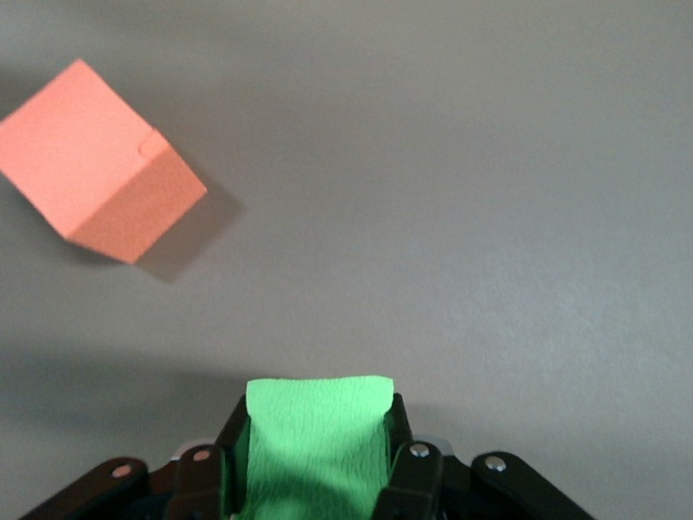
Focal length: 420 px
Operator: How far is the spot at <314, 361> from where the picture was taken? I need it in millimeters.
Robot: 224 mm
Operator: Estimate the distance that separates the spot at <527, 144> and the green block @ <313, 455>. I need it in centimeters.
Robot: 21.5 cm
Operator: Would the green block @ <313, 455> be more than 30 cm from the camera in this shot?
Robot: nope
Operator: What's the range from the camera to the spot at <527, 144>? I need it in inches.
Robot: 9.9 in
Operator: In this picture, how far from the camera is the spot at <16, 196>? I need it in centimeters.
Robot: 24.2 cm
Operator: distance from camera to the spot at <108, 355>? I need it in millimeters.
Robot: 224 mm
